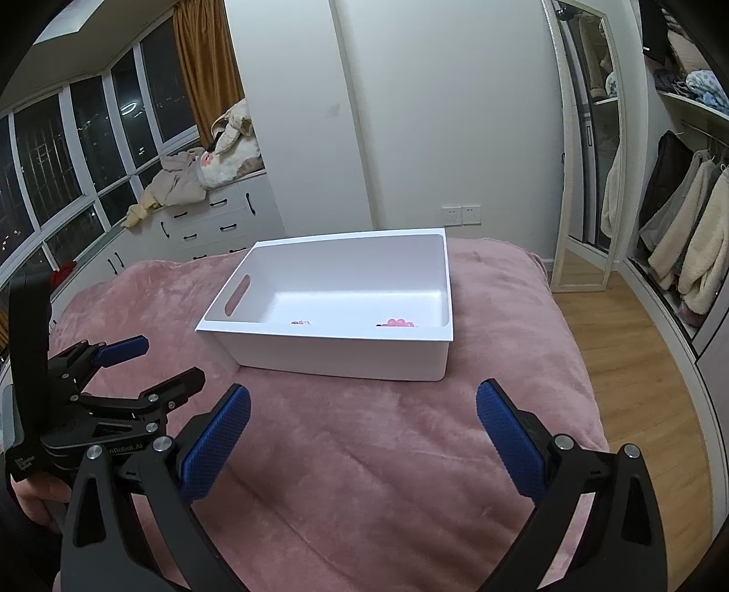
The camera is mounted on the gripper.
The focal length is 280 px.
How far away from the viewer does the white dresser at (214, 223) sit, in inches? -> roughly 59.3 in
Guess how far the long slot handle at (238, 295) is from the lens. I need it in inches. -> roughly 14.8 in
Length of the straight line joining the point at (338, 104) and the white dresser at (214, 223), in inches? -> roughly 44.4 in
which of the point at (563, 444) and the point at (454, 256) does the camera see from farther away -> the point at (454, 256)
Distance, the long slot handle at (238, 295) to the point at (452, 473), in inches? -> roughly 13.8 in
How far from the camera would you say the point at (338, 104) is, in inches? -> roughly 30.5 in
Depth reading at the point at (452, 473), in inches? -> roughly 8.4 in
